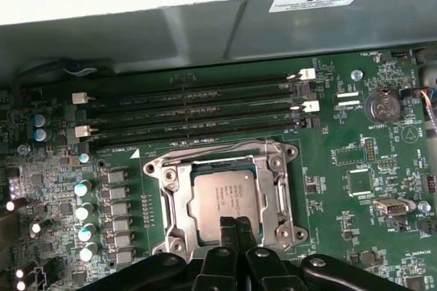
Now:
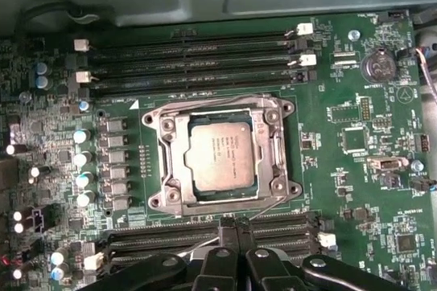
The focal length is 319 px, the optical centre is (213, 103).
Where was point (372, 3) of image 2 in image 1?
[375, 43]
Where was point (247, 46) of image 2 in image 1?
[248, 90]
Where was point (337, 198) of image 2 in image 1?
[344, 242]
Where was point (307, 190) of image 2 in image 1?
[312, 235]
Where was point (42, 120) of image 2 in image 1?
[42, 172]
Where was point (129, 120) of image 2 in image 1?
[131, 171]
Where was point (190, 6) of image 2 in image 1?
[189, 55]
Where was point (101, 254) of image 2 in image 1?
out of view
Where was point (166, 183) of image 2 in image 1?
[170, 234]
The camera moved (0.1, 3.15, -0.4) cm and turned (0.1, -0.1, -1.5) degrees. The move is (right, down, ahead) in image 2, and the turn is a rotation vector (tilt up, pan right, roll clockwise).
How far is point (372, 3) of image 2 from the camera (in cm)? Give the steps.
Same point in image 1: (375, 43)
Lens distortion: small
Without the rotation = (375, 43) rotated by (-0.1, 0.1, 1.5) degrees = (377, 48)
Disparity in y = 48 - 3 = 45 px
Pixels from centre = 48 - 103 = -55 px
Depth = (focal length * move down - pixels from centre * move ahead) / disparity = (319 * 3.15 - (-55) * (-0.4)) / 45 = (1004.85 - 22) / 45 = 982.85 / 45 = 21.8 cm
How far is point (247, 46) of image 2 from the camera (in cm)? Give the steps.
Same point in image 1: (248, 90)
Lens distortion: small
Without the rotation = (248, 90) rotated by (-0.1, 0.1, 1.5) degrees = (249, 91)
Disparity in y = 91 - 46 = 45 px
Pixels from centre = 91 - 103 = -12 px
Depth = (focal length * move down - pixels from centre * move ahead) / disparity = (319 * 3.15 - (-12) * (-0.4)) / 45 = (1004.85 - 4.8) / 45 = 1000.05 / 45 = 22.2 cm
